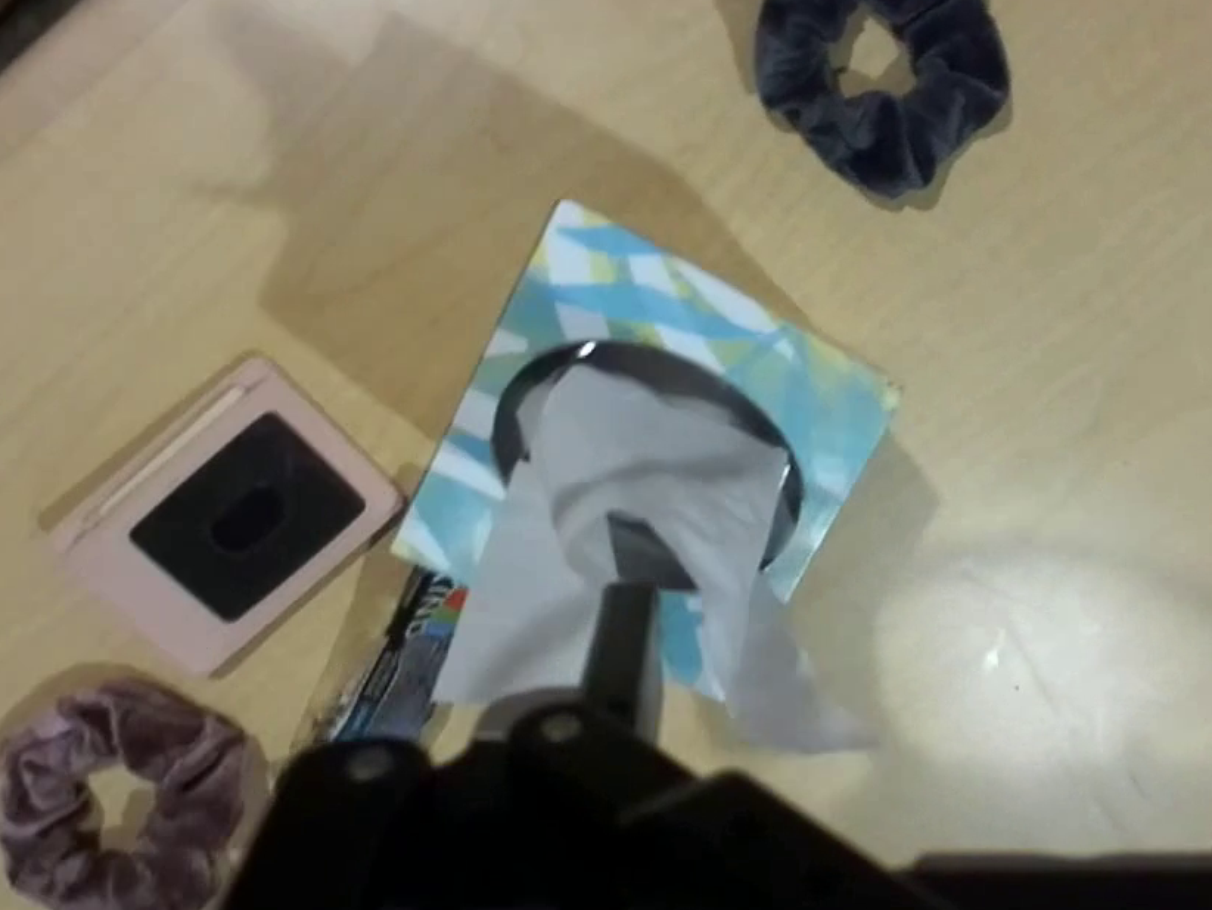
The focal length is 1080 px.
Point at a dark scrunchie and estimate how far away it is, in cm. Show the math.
Pixel: (883, 136)
Opposite edges: (758, 92), (1007, 92)
Size in the image = 1007 − 758 = 249 px
Actual size ≈ 9.2 cm
Depth = focal length × actual size / size in the image = 1080 × 9.2 / 249 = 39.9 cm
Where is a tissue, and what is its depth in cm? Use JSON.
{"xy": [640, 456], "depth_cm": 23.9}
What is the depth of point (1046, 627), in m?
0.478
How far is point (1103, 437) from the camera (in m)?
0.459
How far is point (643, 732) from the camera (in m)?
0.130
